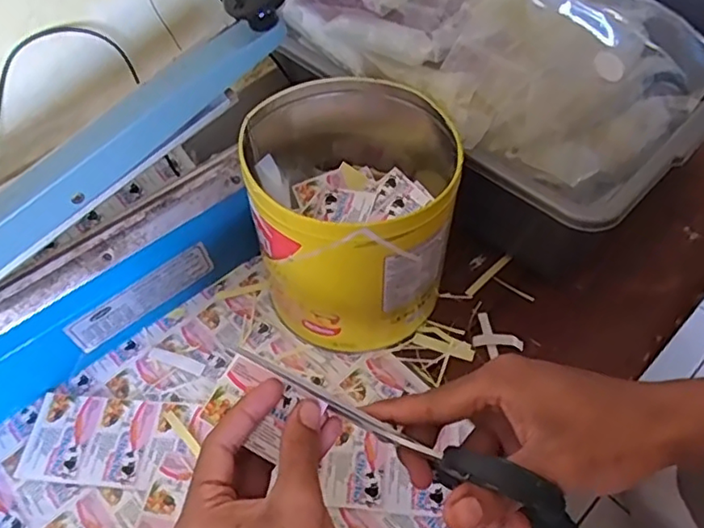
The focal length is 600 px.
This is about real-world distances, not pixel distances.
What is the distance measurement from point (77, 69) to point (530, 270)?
0.44 meters

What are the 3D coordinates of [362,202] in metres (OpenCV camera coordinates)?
(0.009, -0.049, 0.468)

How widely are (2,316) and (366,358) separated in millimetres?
272

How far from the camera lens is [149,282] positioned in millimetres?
484

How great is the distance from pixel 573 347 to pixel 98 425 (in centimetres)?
37.8

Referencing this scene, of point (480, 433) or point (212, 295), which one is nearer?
point (480, 433)

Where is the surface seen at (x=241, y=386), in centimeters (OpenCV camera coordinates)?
(-6.6, 7.3, 35.5)

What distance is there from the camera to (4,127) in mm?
510

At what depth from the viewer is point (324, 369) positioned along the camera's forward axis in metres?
0.47

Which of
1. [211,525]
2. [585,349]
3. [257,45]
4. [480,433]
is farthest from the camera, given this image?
[585,349]

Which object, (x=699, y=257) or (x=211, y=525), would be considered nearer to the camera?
(x=211, y=525)

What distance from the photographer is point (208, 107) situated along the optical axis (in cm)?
45.1

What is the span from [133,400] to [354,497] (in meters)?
0.19

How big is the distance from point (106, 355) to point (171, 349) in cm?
5.5

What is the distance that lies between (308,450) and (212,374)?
18.6cm

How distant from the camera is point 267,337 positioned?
0.49m

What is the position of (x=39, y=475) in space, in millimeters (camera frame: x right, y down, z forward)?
(-231, 156, 440)

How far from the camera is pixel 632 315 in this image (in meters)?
0.50

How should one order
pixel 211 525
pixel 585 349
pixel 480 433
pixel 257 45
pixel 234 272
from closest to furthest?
1. pixel 211 525
2. pixel 480 433
3. pixel 257 45
4. pixel 585 349
5. pixel 234 272

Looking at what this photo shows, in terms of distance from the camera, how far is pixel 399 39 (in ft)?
1.49

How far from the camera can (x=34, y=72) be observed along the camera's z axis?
20.03 inches

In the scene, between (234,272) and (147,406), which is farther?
(234,272)

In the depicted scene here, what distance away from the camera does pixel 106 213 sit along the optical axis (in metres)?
0.55
